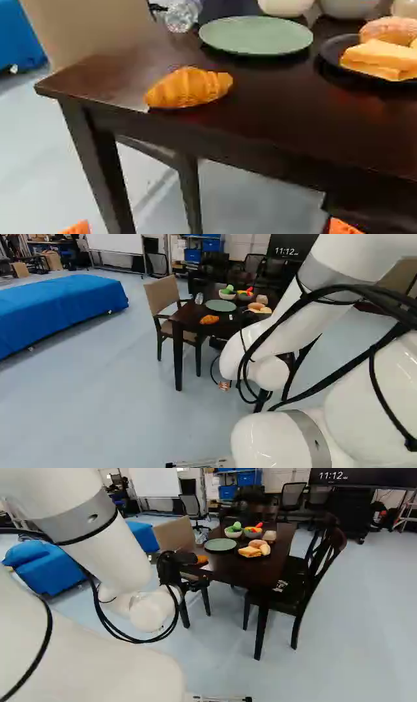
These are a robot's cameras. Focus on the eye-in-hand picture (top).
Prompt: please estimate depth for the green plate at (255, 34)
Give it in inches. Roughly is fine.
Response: ~28 inches

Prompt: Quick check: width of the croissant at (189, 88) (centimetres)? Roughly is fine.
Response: ~6 centimetres

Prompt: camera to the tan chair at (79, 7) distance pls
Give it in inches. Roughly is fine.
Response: ~37 inches

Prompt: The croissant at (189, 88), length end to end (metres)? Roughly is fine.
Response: ~0.13 metres

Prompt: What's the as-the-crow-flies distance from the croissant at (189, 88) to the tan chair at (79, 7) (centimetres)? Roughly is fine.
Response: ~73 centimetres

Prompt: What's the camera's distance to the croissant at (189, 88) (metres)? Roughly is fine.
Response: ~0.44 metres

